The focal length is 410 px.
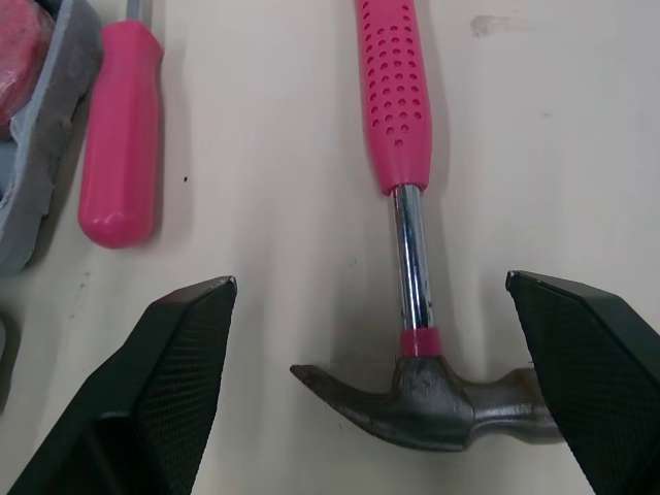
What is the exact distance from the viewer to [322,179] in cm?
14.1

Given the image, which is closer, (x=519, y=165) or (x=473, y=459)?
(x=473, y=459)

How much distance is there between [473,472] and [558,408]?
4.3 centimetres

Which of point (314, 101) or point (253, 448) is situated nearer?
point (253, 448)

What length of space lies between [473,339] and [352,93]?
9.5 cm

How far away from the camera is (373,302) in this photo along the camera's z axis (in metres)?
0.128

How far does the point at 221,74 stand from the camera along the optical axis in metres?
0.158

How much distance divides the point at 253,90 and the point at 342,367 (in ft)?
0.353

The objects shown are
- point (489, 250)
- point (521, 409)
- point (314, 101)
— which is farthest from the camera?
point (314, 101)

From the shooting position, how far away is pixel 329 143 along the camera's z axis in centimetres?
14.4

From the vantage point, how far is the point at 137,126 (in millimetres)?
143

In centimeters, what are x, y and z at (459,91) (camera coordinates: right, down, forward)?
(4.4, -5.6, 14.2)

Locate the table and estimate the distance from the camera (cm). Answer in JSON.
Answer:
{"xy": [257, 205], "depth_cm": 14.3}

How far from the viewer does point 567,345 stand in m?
0.076

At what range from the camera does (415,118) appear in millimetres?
127

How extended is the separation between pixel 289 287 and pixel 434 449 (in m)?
0.064

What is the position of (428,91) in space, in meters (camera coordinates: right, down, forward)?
(0.032, -0.054, 0.136)

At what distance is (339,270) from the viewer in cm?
13.3
